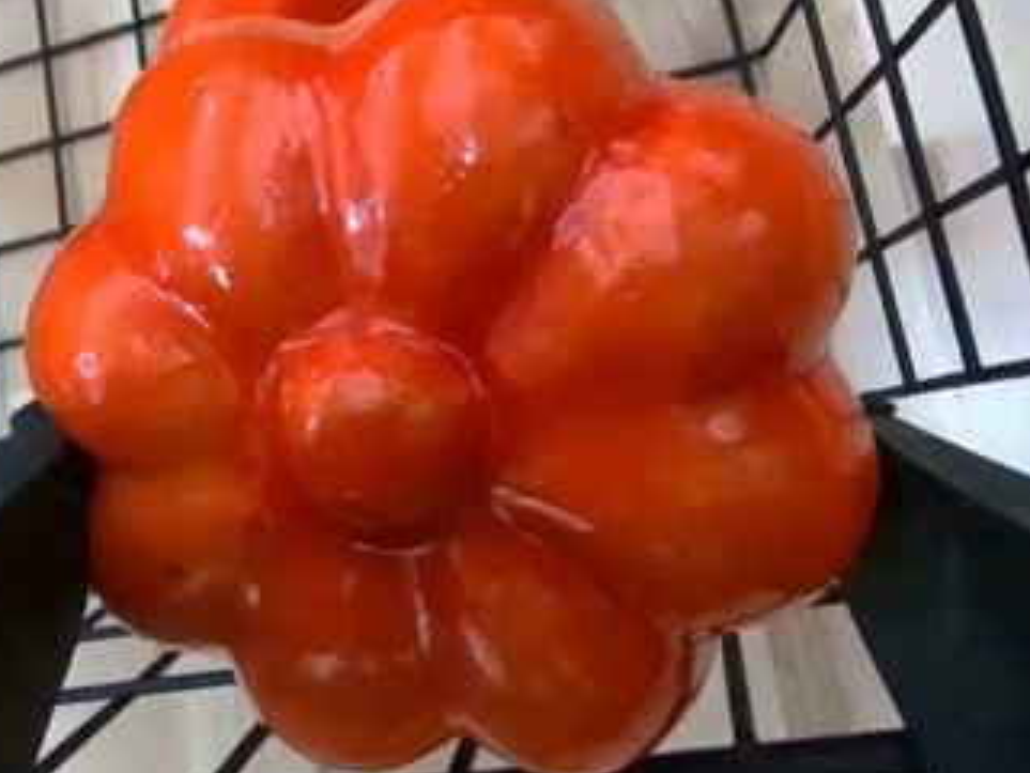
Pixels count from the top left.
**Question:** Could you estimate how far the red-orange pepper at (431, 322) is from the camera? (Unit: metres)
**Answer:** 0.086 m

**Question:** What's the grasp width for the red-orange pepper at (431, 322)? (Unit: metres)
**Answer:** 0.071 m

